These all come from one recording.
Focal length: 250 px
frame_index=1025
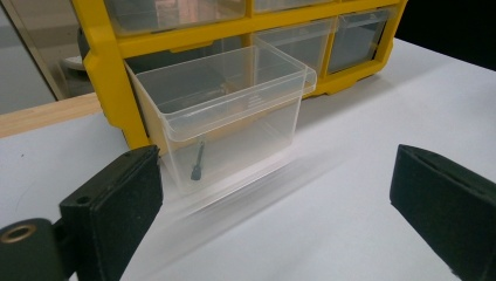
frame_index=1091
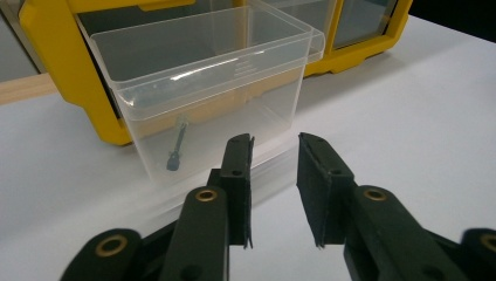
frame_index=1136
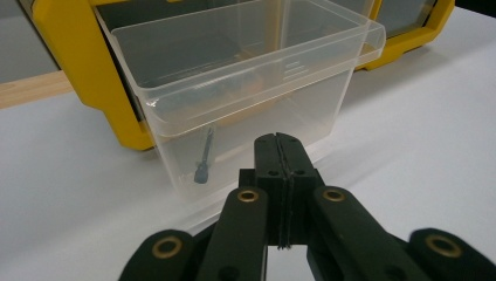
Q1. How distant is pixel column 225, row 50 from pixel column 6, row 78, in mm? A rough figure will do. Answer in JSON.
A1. {"estimate_mm": 1358}

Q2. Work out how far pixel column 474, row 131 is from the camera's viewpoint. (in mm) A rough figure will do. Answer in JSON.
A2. {"estimate_mm": 224}

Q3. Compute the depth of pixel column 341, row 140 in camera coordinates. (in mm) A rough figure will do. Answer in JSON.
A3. {"estimate_mm": 215}

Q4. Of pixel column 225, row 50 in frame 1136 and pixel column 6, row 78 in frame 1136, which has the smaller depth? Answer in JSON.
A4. {"estimate": "pixel column 225, row 50 in frame 1136"}

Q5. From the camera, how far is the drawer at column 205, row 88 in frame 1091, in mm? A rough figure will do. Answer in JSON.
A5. {"estimate_mm": 119}

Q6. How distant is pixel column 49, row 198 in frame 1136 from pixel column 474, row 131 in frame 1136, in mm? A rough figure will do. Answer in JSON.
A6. {"estimate_mm": 345}

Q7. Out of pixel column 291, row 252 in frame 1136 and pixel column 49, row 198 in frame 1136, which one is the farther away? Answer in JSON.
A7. {"estimate": "pixel column 49, row 198 in frame 1136"}

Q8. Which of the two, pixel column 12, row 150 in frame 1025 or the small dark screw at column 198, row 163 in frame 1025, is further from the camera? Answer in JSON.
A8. {"estimate": "pixel column 12, row 150 in frame 1025"}

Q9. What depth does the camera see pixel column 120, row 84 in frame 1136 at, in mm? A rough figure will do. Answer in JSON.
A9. {"estimate_mm": 153}

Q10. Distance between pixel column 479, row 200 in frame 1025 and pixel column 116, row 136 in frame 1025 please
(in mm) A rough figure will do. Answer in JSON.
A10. {"estimate_mm": 308}

